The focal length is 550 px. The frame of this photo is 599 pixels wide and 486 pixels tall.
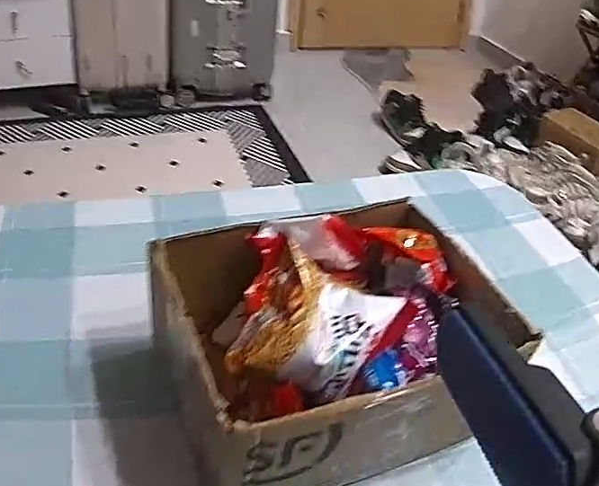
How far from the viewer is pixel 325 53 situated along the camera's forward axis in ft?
9.473

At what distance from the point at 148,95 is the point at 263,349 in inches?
77.37

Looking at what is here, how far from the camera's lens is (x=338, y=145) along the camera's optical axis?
207.8cm

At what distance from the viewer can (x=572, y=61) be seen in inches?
97.72

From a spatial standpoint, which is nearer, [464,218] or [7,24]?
[464,218]

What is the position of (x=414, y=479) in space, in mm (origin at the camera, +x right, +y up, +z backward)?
(98, -195, -420)

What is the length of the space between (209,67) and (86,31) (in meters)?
0.506

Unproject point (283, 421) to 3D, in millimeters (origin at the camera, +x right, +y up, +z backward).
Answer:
(-6, -103, -308)

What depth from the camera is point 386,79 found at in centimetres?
269.9

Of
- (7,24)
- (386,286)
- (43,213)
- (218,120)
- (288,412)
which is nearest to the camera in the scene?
(288,412)

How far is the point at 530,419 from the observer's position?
8.2 centimetres

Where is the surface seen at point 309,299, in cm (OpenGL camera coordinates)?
(0.7, -3.7, -36.5)

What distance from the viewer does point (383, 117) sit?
90.25 inches

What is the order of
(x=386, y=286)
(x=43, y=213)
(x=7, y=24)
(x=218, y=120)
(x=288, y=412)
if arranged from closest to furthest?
(x=288, y=412)
(x=386, y=286)
(x=43, y=213)
(x=7, y=24)
(x=218, y=120)

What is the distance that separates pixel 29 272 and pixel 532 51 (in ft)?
9.640

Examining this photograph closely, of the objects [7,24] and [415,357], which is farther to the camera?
[7,24]

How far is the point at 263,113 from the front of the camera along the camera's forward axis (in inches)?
87.73

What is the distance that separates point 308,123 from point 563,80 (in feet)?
4.734

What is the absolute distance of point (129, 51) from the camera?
77.10 inches

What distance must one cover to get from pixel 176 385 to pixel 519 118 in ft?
6.638

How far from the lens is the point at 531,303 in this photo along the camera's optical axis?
23.72 inches

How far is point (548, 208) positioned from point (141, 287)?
1384 mm

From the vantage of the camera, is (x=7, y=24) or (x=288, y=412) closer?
(x=288, y=412)
